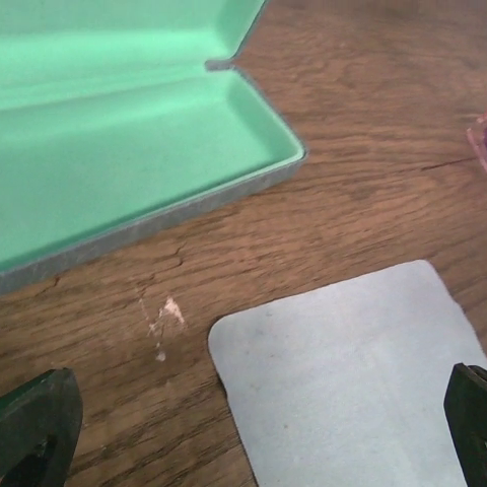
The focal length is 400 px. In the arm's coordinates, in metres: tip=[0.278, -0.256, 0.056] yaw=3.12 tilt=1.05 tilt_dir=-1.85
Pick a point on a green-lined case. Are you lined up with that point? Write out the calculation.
Green-lined case: at (97, 122)
Spot straight below the gripper: (204, 420)
Error right in the picture: about -0.058 m
Error up in the picture: about 0.116 m
Picture right, in the arm's axes = (cos(yaw), sin(yaw)) = (cos(3.12), sin(3.12)) = (-1.000, 0.022)
Picture up, in the arm's axes = (-sin(yaw), cos(yaw)) = (-0.022, -1.000)
Move = error right * picture right + error up * picture up = -0.058 * (-1.000, 0.022) + 0.116 * (-0.022, -1.000) = (0.055, -0.117) m
Target = tip + move = (0.278, -0.256) + (0.055, -0.117) = (0.333, -0.373) m
Length of the move = sqrt(0.055^2 + (-0.117)^2) = 0.129 m
Lined up (within 0.02 m)? 0.129 >= 0.02, so no
